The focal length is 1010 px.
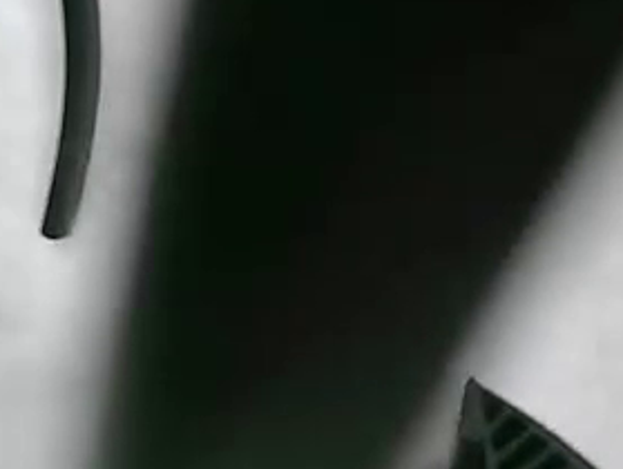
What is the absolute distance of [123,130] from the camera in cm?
13.0

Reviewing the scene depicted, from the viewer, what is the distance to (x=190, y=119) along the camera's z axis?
0.378ft

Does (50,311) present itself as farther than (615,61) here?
Yes

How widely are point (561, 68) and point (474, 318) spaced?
0.03 metres

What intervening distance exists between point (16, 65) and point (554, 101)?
0.226 feet

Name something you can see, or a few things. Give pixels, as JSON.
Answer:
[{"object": "blurred black cable", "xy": [396, 148]}]

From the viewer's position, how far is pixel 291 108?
11.1 centimetres

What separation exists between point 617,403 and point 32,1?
0.10 metres

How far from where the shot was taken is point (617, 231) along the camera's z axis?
134mm

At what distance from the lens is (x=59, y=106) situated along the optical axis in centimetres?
13.5

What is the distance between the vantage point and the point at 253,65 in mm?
109

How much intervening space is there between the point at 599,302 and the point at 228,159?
2.32 inches

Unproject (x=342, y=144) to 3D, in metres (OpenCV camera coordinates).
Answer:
(0.003, -0.010, 0.112)

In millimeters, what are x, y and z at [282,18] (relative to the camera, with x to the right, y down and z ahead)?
(-3, -23, 107)

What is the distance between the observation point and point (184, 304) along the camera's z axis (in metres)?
0.12

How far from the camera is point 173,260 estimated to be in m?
0.12

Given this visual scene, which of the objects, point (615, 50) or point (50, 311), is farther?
point (50, 311)
